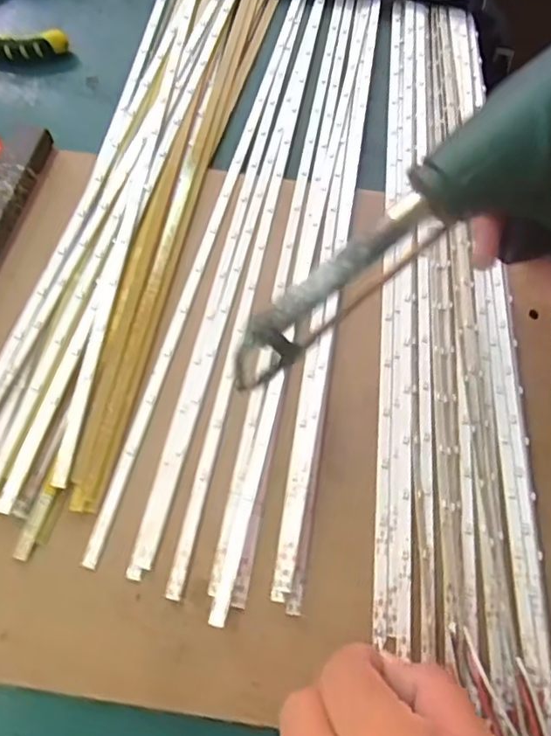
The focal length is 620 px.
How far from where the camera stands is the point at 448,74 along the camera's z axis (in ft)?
1.205

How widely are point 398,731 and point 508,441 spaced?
137 millimetres

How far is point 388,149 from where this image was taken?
36.0cm

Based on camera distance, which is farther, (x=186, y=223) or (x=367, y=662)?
(x=186, y=223)

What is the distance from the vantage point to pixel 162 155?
1.151 ft

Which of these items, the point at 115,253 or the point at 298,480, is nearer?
the point at 298,480

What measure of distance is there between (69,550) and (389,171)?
25.8cm

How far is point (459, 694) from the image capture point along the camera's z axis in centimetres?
25.3

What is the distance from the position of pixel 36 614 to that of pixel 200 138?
10.11 inches

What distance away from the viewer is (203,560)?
0.972 feet

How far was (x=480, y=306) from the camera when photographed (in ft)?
1.066

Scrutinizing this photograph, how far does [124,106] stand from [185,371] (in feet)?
0.583

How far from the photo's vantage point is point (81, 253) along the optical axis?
1.100 ft

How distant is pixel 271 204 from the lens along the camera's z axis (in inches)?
13.78

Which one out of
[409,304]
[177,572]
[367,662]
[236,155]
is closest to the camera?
[367,662]

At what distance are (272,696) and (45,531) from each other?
0.120 metres

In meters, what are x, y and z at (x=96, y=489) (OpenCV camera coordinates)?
(-0.081, 0.051, 0.304)

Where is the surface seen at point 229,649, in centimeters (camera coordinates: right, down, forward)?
(-1.8, 11.3, 28.5)

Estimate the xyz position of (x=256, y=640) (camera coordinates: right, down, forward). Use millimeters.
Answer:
(-7, 111, 286)

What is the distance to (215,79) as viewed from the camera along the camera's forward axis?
1.219 feet

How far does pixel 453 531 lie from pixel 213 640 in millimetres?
114

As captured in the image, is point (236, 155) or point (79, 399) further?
point (236, 155)

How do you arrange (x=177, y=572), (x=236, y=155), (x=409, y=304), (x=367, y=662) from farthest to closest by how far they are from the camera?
(x=236, y=155) > (x=409, y=304) > (x=177, y=572) > (x=367, y=662)
